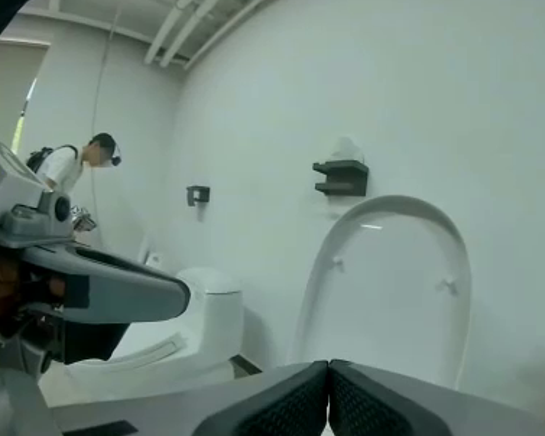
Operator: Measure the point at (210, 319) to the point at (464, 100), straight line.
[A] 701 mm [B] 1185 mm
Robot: B
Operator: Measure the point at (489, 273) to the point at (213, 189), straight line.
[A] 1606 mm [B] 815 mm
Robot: A
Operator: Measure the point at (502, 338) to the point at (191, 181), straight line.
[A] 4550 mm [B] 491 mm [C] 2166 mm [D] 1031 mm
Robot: C
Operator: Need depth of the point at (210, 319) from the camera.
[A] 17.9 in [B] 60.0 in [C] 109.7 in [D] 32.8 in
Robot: D
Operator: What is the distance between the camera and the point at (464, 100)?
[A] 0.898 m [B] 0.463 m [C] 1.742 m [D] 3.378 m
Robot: B
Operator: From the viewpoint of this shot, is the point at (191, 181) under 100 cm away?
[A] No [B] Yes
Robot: A
